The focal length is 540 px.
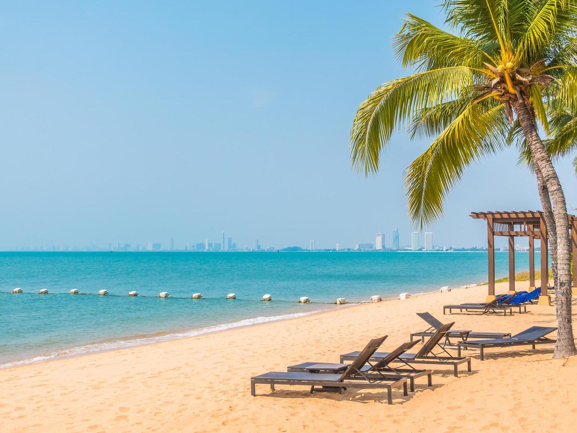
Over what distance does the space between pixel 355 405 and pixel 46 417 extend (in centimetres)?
341

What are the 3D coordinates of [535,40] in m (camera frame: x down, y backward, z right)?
(-2.52, -7.72, 3.55)

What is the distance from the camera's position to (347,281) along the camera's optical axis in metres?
47.1

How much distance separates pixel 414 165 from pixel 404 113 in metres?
0.94

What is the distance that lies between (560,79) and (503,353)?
4.35 m

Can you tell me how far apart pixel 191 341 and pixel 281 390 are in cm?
636

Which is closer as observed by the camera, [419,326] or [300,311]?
[419,326]

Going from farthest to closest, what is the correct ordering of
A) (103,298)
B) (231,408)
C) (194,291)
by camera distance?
(194,291)
(103,298)
(231,408)

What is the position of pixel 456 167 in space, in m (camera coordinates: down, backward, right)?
(-0.80, -8.72, 2.71)

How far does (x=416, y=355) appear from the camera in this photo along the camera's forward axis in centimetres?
698

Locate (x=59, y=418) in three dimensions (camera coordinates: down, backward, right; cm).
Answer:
(220, -593, -250)

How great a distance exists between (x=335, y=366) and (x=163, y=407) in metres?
2.05

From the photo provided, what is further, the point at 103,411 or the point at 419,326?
the point at 419,326

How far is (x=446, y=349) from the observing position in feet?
29.2

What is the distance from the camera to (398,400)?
5919 millimetres

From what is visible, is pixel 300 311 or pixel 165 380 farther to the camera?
pixel 300 311

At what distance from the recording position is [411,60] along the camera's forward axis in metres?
9.10

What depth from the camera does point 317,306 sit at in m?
23.5

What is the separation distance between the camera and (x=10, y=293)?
35.9m

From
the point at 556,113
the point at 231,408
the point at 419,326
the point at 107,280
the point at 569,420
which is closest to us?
the point at 569,420

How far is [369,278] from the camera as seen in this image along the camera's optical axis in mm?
51741

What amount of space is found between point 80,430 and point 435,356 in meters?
4.41

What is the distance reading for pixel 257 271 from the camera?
69.2m
